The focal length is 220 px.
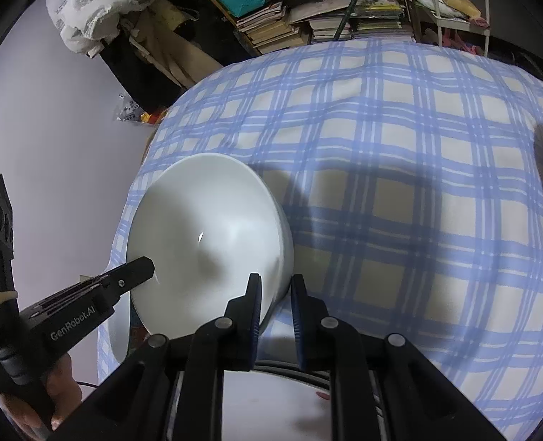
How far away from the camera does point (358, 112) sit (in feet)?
0.523

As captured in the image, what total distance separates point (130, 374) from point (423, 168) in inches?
7.66

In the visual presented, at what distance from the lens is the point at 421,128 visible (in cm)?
13.4

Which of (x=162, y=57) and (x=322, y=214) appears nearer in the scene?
(x=322, y=214)

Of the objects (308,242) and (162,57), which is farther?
(162,57)

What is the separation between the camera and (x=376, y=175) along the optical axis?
141 millimetres

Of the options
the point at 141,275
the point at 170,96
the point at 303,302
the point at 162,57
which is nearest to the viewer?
the point at 303,302

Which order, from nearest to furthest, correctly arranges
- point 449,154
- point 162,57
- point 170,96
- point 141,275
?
point 449,154
point 141,275
point 162,57
point 170,96

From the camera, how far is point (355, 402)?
39 mm

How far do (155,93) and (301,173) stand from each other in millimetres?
928

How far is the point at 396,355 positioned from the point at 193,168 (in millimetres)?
167

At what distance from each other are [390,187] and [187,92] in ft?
1.410

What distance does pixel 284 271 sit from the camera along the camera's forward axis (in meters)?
0.114

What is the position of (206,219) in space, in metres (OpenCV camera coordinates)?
(-0.056, -0.001, 0.184)

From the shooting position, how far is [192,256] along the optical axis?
0.605ft

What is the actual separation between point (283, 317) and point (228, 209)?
0.307 ft

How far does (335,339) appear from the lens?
66mm

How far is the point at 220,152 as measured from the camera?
0.232 m

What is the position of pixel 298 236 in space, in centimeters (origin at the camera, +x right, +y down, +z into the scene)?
(1.9, 1.2, 15.4)

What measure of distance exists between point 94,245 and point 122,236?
0.817 meters

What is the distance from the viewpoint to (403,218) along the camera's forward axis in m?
0.126

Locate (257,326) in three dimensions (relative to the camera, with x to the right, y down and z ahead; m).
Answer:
(-0.006, 0.045, 0.086)

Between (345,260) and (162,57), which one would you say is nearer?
(345,260)
